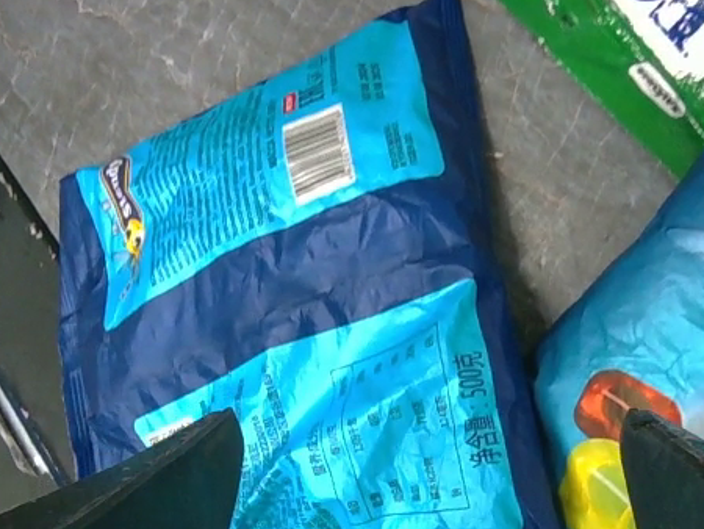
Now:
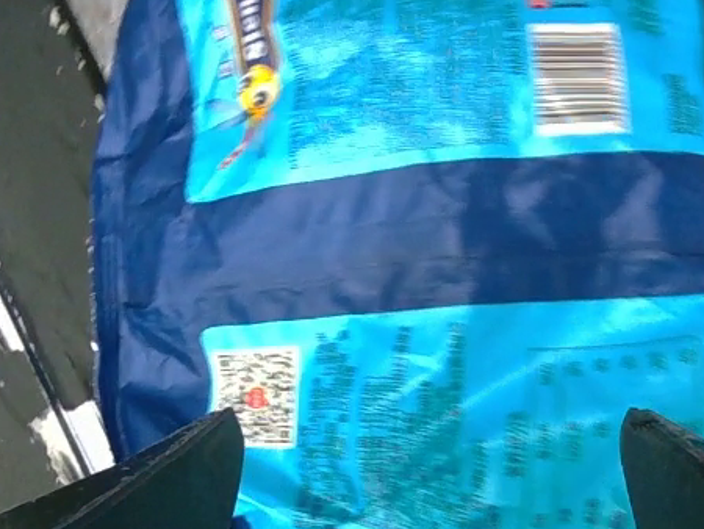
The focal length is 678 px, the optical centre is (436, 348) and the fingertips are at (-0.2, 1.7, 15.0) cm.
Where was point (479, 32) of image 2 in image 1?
[248, 145]
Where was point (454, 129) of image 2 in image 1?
[239, 221]
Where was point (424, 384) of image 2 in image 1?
[255, 418]
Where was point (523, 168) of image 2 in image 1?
[289, 234]
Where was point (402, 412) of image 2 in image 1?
[247, 445]
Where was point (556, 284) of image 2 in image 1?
[334, 313]
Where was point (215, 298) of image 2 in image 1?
[133, 396]
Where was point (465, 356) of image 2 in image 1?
[278, 388]
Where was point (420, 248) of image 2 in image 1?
[235, 316]
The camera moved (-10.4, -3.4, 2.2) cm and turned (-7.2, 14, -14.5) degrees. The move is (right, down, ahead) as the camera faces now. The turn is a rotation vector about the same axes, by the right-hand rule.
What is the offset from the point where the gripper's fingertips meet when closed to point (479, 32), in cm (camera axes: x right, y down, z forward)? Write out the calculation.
Match in image 1: (248, 145)
Lens distortion: small
Corrected for the turn = (248, 145) rotated by (7.2, -14, 14.5) degrees = (119, -48)
Parallax in x = 119 - 479 = -360 px
Pixels from centre = 119 - 436 = -317 px
Depth = (focal length * move right - pixels from centre * move ahead) / parallax = (678 * (-10.4) - (-317) * 2.2) / (-360) = (-7051.2 - (-697.4)) / (-360) = -6353.8 / (-360) = 17.6 cm
Right of the camera = (x - centre x) * depth / focal length = (479 - 436) * 17.6 / 678 = 1.1 cm
Down from the camera = (y - centre y) * depth / focal length = (32 - 348) * 17.6 / 678 = -8.2 cm
Offset = (right, down, depth) - fingertips = (1.1, -8.2, 17.6) - (-0.2, 1.7, 15.0) = (1.3, -9.9, 2.6) cm
Between the fingers? no
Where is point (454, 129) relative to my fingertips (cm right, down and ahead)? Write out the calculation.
Match in image 1: (239, 221)
Lens distortion: small
Corrected for the turn = (239, 221) rotated by (7.2, -14, 14.5) degrees = (89, 36)
Parallax in x = 89 - 454 = -365 px
Pixels from centre = 89 - 436 = -347 px
Depth = (focal length * move right - pixels from centre * move ahead) / parallax = (678 * (-10.4) - (-347) * 2.2) / (-365) = (-7051.2 - (-763.4)) / (-365) = -6287.8 / (-365) = 17.2 cm
Right of the camera = (x - centre x) * depth / focal length = (454 - 436) * 17.2 / 678 = 0.5 cm
Down from the camera = (y - centre y) * depth / focal length = (129 - 348) * 17.2 / 678 = -5.6 cm
Offset = (right, down, depth) - fingertips = (0.5, -5.6, 17.2) - (-0.2, 1.7, 15.0) = (0.7, -7.3, 2.2) cm
Between the fingers? no
